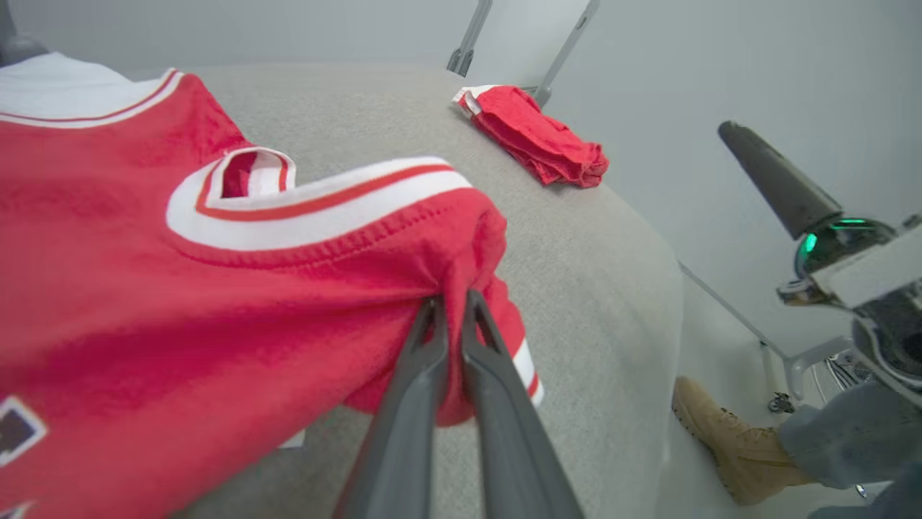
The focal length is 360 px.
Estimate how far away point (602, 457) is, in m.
0.202
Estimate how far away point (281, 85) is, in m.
0.302
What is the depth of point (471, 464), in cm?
16.3
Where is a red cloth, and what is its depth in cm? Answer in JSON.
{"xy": [562, 159], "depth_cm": 36.8}
